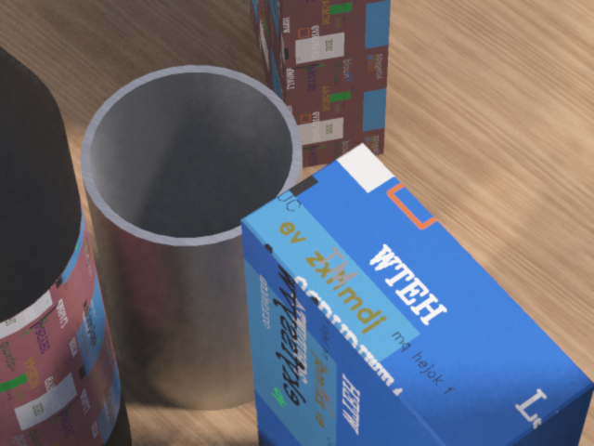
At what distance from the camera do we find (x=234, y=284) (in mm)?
555

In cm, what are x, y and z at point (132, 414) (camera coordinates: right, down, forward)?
(-6.1, 7.1, 62.5)

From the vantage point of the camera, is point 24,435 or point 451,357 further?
point 24,435

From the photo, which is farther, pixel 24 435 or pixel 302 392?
pixel 24 435

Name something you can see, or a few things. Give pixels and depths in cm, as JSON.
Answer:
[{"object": "mug", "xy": [185, 185], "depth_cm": 62.3}]

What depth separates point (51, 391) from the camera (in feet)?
1.700

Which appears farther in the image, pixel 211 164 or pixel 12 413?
pixel 211 164

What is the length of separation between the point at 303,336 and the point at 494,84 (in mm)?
274

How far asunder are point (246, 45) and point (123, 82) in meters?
0.054

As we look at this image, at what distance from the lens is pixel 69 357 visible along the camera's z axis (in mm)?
514

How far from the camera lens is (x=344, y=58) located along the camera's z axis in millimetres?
630

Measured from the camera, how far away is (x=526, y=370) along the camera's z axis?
0.423 metres

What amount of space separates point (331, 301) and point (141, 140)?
0.174 m

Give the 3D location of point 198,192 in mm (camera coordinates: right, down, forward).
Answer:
(-37, -11, 628)

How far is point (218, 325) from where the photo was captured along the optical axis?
1.883 ft

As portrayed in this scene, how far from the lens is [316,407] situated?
48.4 cm

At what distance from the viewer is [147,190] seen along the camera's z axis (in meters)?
0.614

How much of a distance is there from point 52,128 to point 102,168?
0.381 ft
